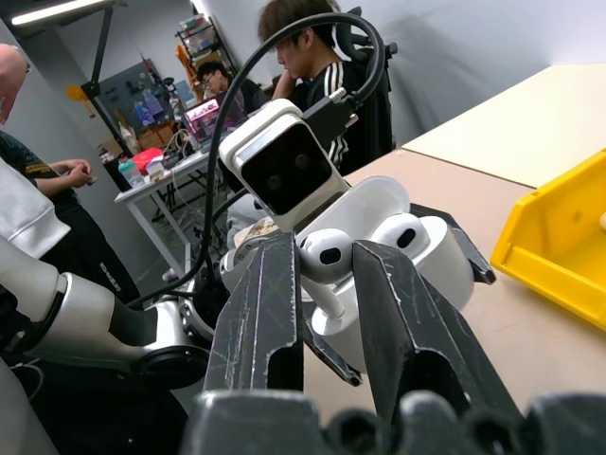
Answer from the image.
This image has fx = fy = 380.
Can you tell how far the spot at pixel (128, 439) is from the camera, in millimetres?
761 mm
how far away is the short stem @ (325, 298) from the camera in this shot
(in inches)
5.3 in
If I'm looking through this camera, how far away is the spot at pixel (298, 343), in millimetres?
60 mm
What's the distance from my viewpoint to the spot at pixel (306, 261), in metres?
0.101 m
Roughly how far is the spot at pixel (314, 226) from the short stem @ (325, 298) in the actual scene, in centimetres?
2.7 cm
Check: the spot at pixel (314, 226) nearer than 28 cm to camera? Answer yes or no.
yes
